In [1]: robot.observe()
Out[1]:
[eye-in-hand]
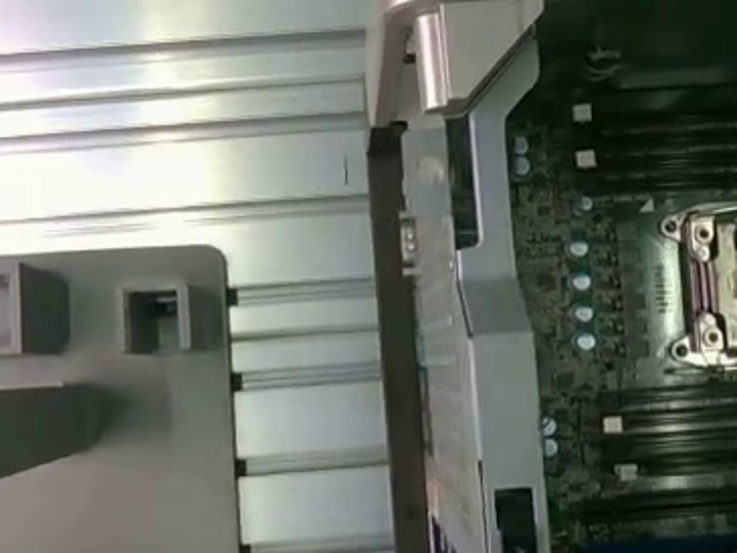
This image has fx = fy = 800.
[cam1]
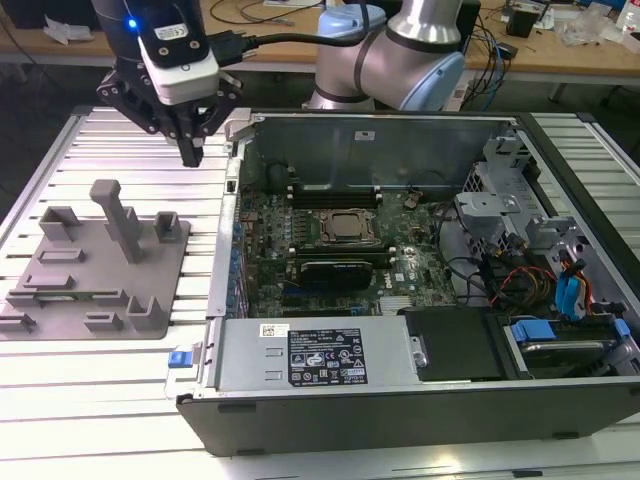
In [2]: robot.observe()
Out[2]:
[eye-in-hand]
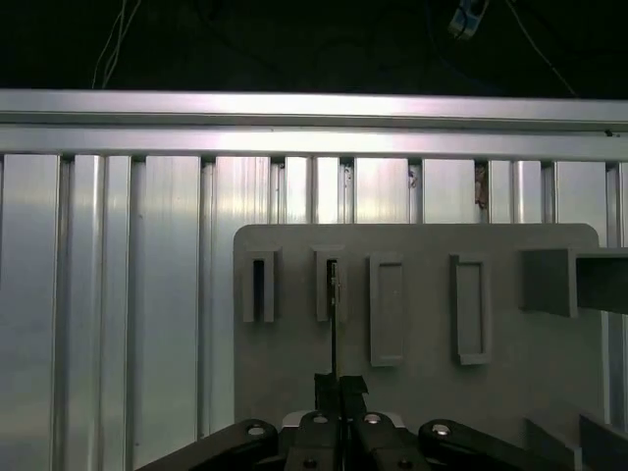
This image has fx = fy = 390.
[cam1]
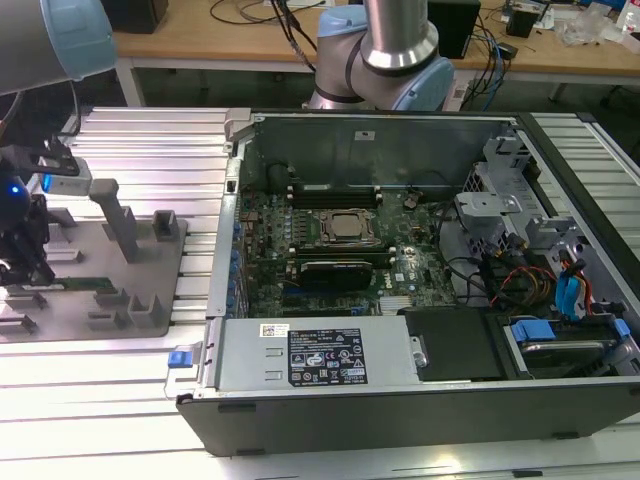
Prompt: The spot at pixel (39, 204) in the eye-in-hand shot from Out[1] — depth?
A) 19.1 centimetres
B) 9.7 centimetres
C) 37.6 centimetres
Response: C

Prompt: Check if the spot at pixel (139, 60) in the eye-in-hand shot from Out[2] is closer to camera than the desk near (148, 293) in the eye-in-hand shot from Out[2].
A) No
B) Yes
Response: A

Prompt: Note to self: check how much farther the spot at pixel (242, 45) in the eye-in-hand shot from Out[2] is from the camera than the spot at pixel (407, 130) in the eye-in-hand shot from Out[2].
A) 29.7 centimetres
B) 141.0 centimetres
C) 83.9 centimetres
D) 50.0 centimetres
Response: C

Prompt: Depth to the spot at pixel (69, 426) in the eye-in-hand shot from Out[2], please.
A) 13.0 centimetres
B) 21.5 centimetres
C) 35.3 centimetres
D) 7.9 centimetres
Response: B

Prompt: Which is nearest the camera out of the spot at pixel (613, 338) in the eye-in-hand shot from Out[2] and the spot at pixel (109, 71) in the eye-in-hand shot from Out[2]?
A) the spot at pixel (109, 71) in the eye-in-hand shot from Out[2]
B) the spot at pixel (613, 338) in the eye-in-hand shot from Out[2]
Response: B

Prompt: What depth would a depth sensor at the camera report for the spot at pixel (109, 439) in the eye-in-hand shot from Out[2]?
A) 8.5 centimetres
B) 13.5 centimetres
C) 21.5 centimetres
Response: C

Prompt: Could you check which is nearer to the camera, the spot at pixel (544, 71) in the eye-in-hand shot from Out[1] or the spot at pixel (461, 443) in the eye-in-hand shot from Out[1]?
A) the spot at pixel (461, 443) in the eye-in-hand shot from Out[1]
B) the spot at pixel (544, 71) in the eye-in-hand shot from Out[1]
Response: A

